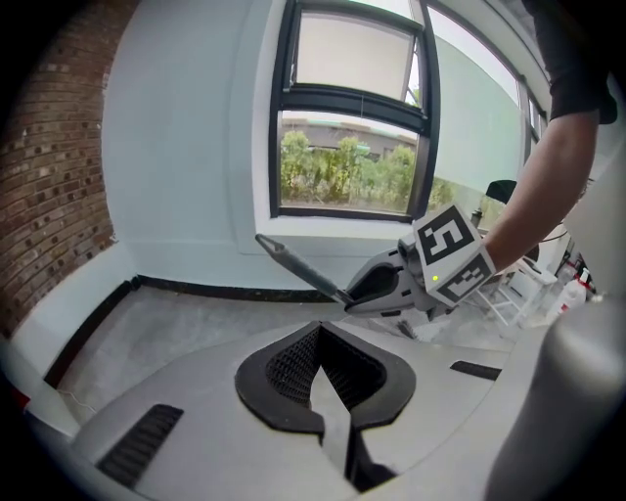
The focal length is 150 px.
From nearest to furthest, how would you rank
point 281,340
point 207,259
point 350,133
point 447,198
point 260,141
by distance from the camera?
1. point 281,340
2. point 260,141
3. point 207,259
4. point 350,133
5. point 447,198

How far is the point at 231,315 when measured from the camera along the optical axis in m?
0.644

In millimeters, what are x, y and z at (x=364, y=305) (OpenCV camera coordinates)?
(65, 77, 190)

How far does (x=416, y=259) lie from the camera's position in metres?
0.156

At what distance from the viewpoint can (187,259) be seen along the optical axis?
2.030ft

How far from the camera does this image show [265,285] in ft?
2.295

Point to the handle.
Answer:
[293,261]

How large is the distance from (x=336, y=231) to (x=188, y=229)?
689 mm

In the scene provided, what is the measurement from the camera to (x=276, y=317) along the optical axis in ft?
2.198

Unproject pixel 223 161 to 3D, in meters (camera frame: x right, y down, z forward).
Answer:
(-0.343, -0.322, 0.446)

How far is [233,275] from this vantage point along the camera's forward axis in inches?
26.27

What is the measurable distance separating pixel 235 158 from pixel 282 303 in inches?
27.58

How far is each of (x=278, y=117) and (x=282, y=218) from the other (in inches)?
20.79

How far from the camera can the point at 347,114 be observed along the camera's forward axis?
0.639 m

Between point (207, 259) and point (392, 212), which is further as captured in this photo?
point (392, 212)

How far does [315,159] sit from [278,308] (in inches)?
32.98

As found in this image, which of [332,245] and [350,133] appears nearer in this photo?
[332,245]

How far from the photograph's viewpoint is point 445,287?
0.105 meters
